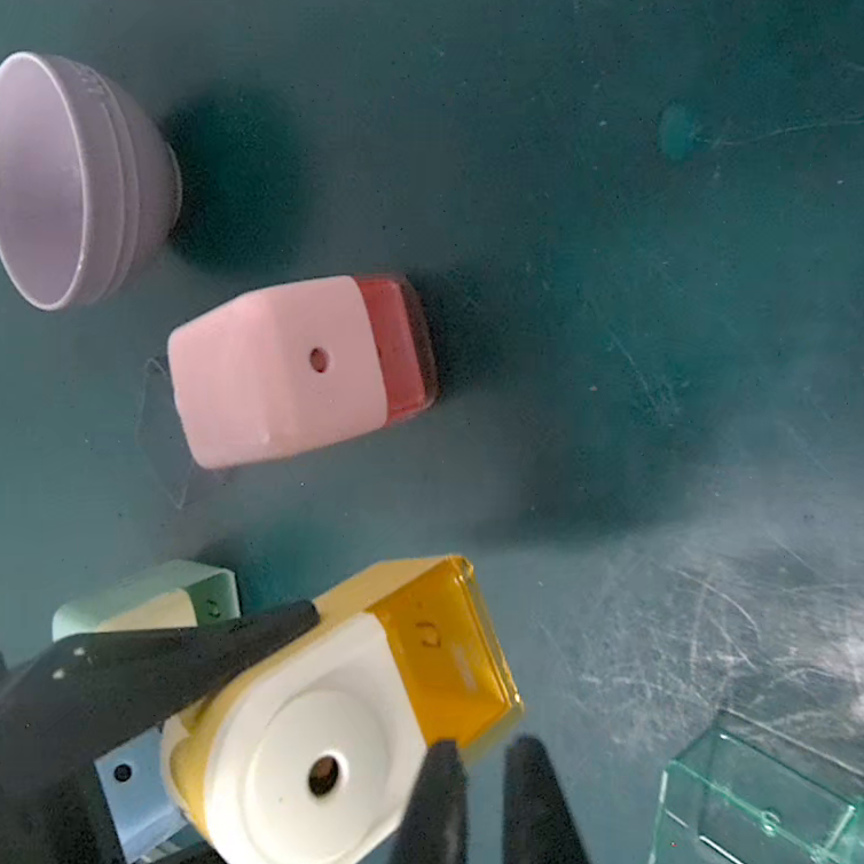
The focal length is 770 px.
What is the maximum extent of the pink sharpener in cm? Digits only.
=> 9.6
